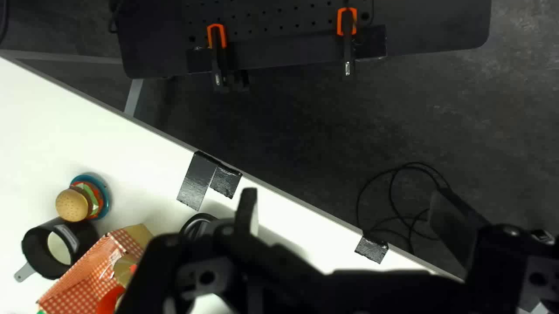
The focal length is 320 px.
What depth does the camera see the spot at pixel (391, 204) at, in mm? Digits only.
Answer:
1327
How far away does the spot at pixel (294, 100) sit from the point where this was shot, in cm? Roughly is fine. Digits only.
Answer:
132
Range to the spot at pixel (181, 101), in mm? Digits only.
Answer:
1428
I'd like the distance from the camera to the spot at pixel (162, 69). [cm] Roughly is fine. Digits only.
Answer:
58
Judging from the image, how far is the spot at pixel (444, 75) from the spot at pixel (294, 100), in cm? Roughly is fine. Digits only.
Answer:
57
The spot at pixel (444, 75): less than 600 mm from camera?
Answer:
No.
